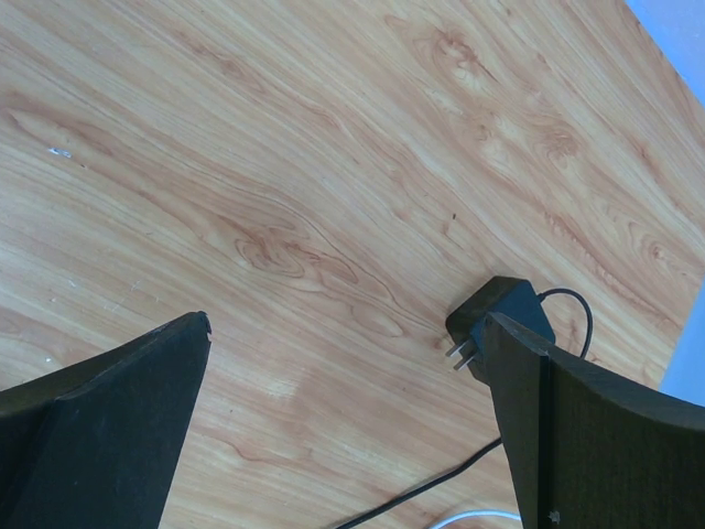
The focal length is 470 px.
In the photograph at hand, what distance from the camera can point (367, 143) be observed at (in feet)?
1.008

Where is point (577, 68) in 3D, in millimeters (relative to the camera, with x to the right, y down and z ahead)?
(183, -159, 378)

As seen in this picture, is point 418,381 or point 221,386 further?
point 418,381

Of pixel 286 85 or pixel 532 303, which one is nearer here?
pixel 286 85

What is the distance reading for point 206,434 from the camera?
0.280 meters

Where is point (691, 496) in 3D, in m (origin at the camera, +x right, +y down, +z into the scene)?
(0.041, 0.028, 0.056)

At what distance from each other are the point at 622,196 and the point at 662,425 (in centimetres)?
41.2

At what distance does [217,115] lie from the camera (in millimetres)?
268

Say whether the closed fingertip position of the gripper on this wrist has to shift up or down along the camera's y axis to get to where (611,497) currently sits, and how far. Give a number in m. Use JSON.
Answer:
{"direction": "down", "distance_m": 0.018}

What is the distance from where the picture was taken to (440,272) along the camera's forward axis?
0.339m

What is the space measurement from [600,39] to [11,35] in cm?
41.0

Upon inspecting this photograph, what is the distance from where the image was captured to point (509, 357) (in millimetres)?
123

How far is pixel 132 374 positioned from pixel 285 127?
21.1 centimetres

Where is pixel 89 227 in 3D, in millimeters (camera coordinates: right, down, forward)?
(-136, -19, 247)

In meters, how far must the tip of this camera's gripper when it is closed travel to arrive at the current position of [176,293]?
0.152

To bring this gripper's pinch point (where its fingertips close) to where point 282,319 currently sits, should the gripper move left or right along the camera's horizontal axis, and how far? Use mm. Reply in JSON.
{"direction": "left", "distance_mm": 40}

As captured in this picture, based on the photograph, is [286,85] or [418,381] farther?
[418,381]

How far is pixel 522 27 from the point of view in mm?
352

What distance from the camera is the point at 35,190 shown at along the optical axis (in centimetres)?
23.6

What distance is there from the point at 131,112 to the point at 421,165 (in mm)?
181

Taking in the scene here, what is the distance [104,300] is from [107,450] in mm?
181

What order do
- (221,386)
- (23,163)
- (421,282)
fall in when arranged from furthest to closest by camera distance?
(421,282) → (221,386) → (23,163)

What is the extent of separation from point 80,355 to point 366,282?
0.169 meters

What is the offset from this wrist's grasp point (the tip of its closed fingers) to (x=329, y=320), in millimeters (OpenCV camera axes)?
(-12, 17, 157)

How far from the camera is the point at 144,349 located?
10.9 cm

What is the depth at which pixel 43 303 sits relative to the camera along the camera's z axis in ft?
0.791

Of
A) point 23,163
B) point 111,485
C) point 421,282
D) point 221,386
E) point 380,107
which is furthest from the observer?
point 421,282
